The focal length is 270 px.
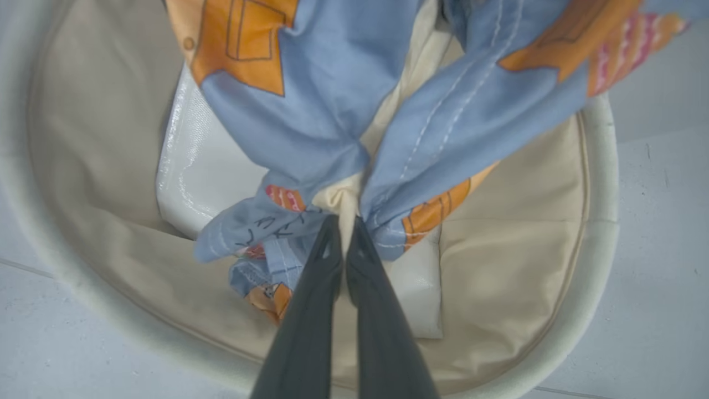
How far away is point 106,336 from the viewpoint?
11.51 inches

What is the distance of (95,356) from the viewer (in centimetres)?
28.9

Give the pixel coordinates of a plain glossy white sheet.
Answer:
[188,167]

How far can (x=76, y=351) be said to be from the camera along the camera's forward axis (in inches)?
11.20

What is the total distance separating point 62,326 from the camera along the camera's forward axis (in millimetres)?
283

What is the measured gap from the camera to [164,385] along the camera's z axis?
30.1 cm

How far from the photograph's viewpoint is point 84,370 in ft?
0.94

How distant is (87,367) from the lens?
0.29 m

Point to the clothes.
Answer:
(310,111)

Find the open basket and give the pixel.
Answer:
[606, 183]
